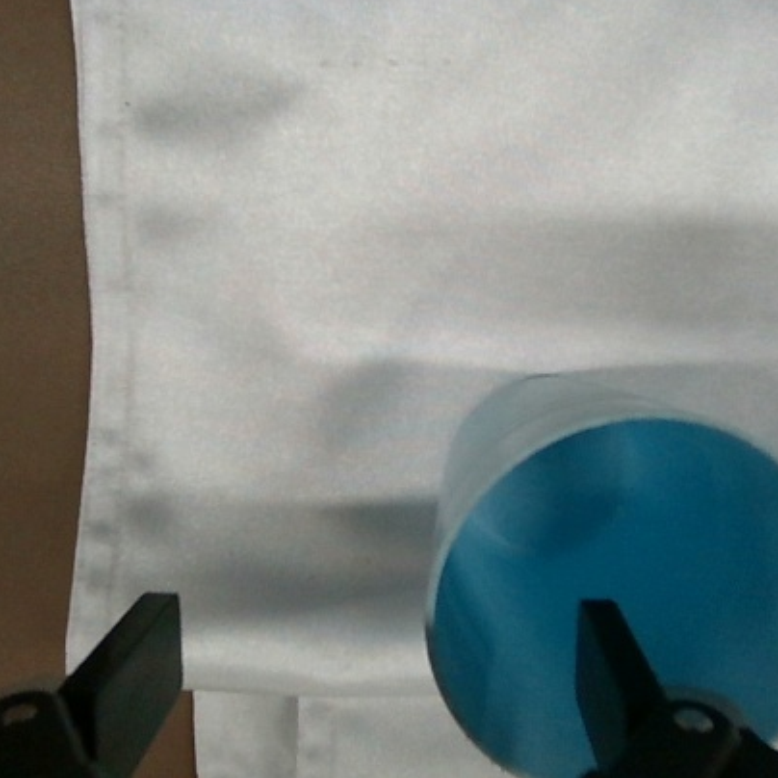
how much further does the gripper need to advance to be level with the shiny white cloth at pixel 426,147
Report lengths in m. 0.043 metres
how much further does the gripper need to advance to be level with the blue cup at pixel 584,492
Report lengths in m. 0.051 metres
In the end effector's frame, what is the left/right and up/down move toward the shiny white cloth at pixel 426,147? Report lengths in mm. 10 millimetres right, 114 millimetres up
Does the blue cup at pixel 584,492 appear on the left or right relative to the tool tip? Right
